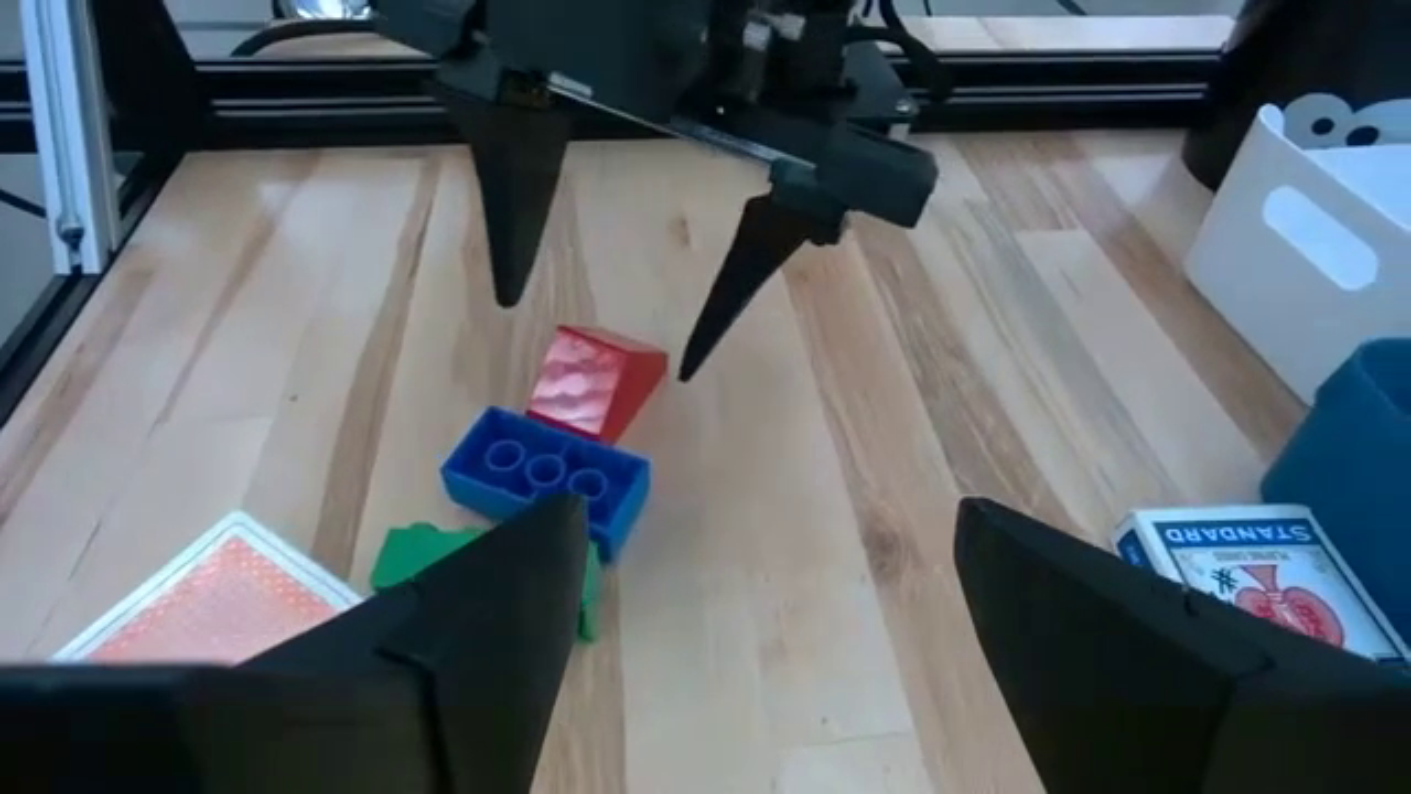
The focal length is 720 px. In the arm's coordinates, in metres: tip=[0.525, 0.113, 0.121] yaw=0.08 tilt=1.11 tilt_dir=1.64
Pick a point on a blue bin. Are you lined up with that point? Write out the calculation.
Blue bin: at (1339, 473)
Where the gripper would land if lowered straight down: (732, 779)
Error right in the picture ≈ 0.206 m
Error up in the picture ≈ 0.086 m
Picture right, in the arm's axes = (cos(yaw), sin(yaw)) = (cos(0.08), sin(0.08)) = (0.997, 0.080)
Picture up, in the arm's axes = (-sin(yaw), cos(yaw)) = (-0.080, 0.997)
Move = error right · picture right + error up · picture up = 0.206 · (0.997, 0.080) + 0.086 · (-0.080, 0.997) = (0.199, 0.102) m
Goal = tip + move = (0.525, 0.113) + (0.199, 0.102) = (0.724, 0.215) m
Distance to move = √(0.199² + 0.102²) = 0.224 m
Lined up (within 0.02 m)? 0.224 ≥ 0.02, so no
